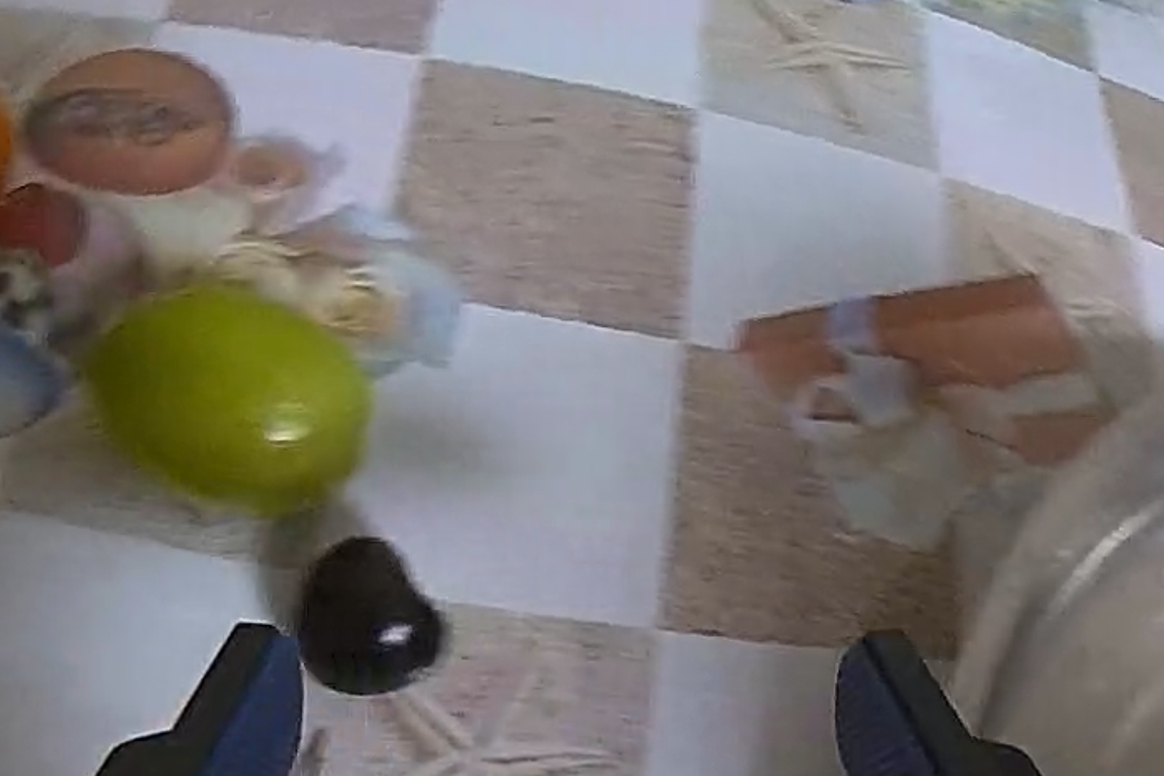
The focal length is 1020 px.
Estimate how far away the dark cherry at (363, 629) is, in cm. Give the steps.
Actual size ≈ 2.6 cm
Edges: (315, 561), (403, 684)
Apparent size = √((403 - 315)² + (684 - 561)²) = 151 px
Depth = focal length · actual size / apparent size = 1020 · 2.6 / 151 = 17.6 cm
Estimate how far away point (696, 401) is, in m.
0.212
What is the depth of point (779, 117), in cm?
24.5
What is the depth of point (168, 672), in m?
0.173
